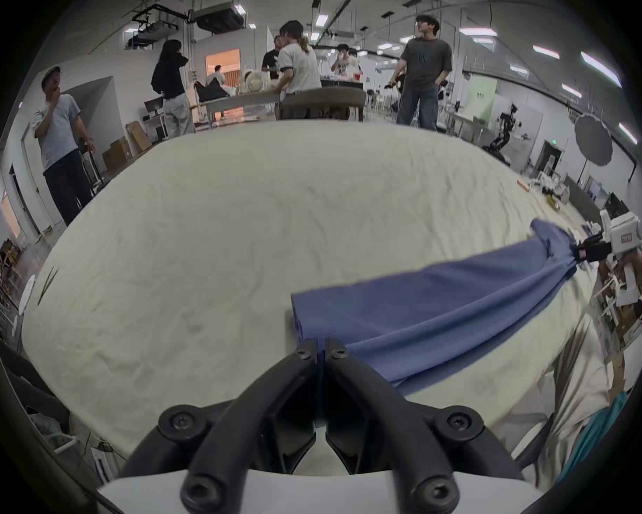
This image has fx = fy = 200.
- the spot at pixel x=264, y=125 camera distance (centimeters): 74.1
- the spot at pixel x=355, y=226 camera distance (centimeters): 26.3
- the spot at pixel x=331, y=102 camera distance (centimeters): 105.9
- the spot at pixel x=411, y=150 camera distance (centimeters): 54.1
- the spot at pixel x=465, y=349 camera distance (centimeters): 11.8
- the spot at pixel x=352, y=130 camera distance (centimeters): 67.0
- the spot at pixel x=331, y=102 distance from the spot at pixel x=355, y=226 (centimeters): 127.4
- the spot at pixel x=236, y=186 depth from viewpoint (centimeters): 33.0
